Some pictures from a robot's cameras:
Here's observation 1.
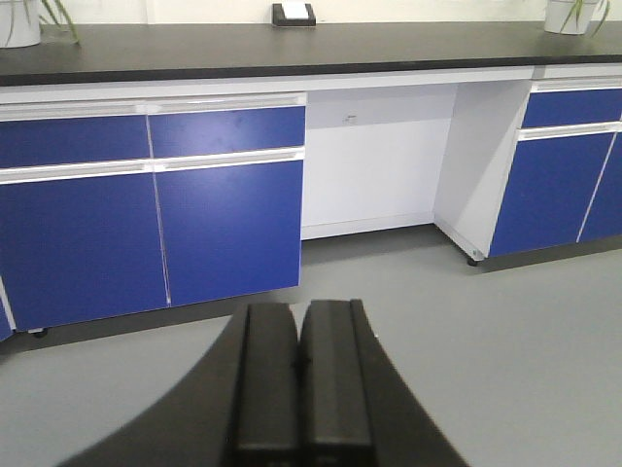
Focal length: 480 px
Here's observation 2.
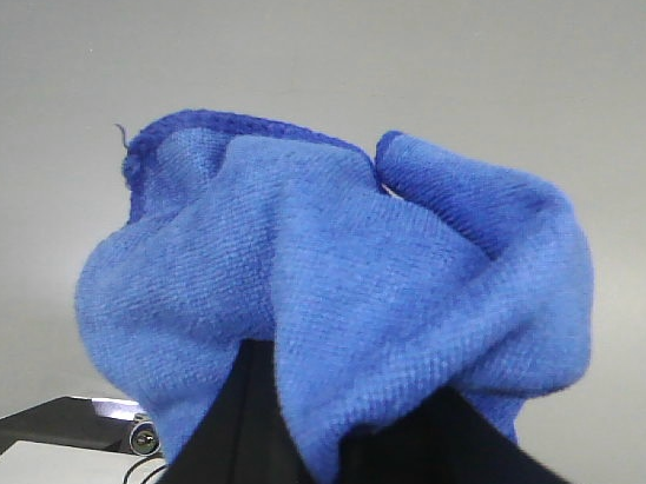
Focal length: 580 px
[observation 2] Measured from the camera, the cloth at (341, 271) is 0.11 meters away.
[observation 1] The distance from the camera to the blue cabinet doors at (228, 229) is 1.32 meters.
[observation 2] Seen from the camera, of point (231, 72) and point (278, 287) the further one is point (231, 72).
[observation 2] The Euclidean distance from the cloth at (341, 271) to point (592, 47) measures 1.30 meters.
